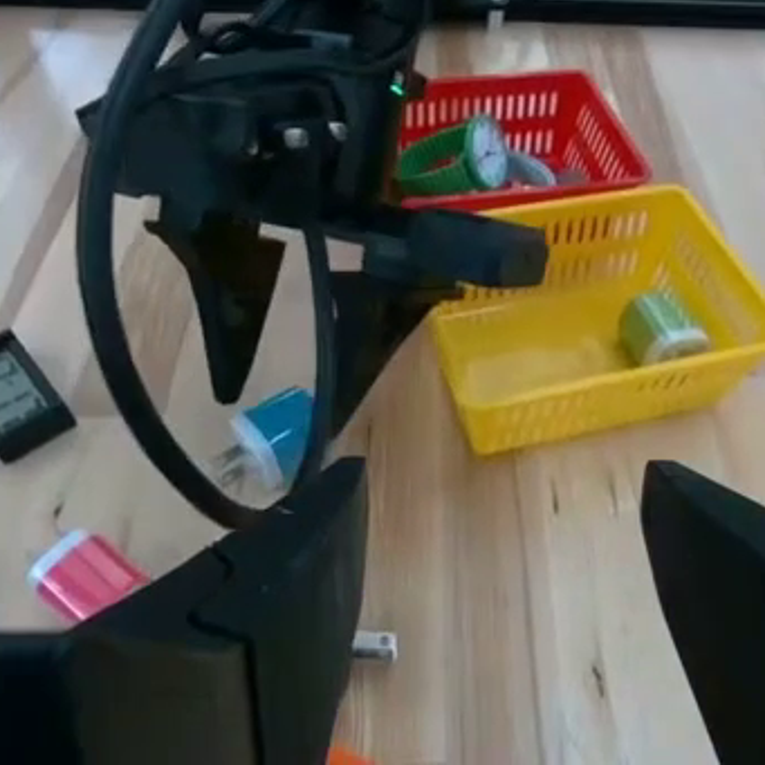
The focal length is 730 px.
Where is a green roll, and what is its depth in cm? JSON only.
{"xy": [665, 335], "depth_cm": 34.3}
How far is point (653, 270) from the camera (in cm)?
39.7
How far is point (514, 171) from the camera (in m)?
0.419
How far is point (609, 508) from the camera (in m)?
0.320
